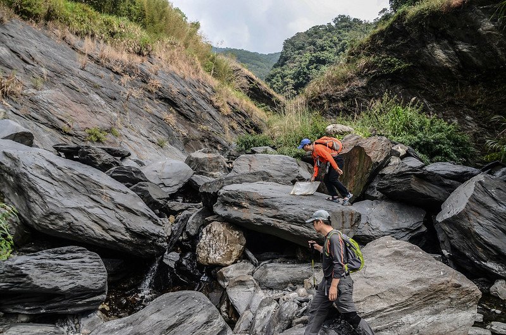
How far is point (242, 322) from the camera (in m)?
4.531
